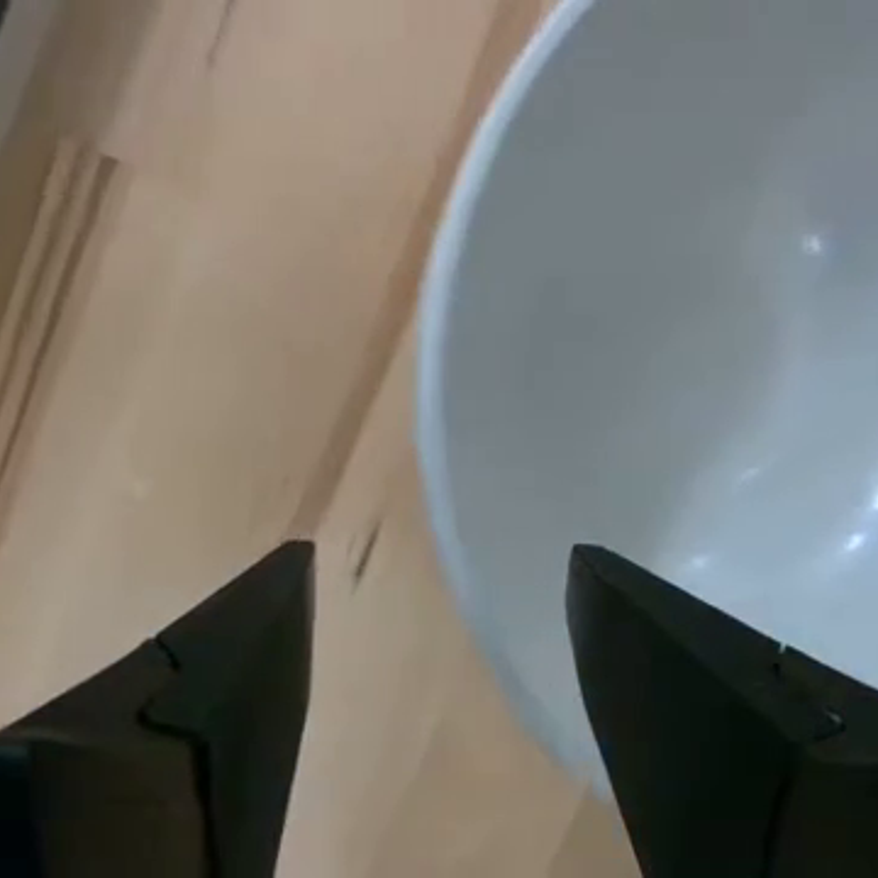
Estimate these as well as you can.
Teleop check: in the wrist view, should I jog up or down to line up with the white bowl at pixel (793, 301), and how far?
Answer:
27 mm up
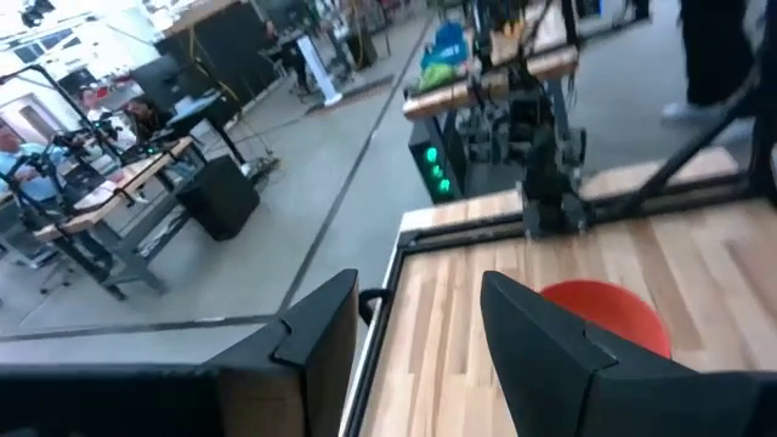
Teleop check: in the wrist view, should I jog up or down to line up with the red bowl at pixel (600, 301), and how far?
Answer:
194 mm down
